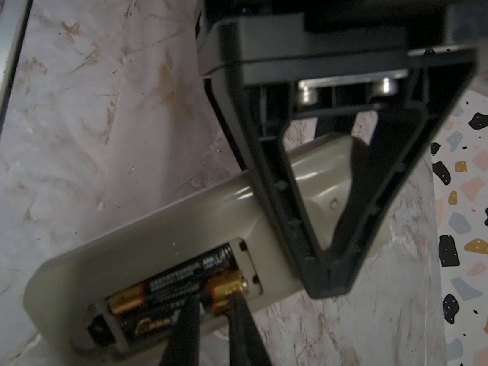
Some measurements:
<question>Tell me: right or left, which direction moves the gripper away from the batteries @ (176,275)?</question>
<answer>right</answer>
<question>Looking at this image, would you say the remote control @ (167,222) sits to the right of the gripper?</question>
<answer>No.</answer>
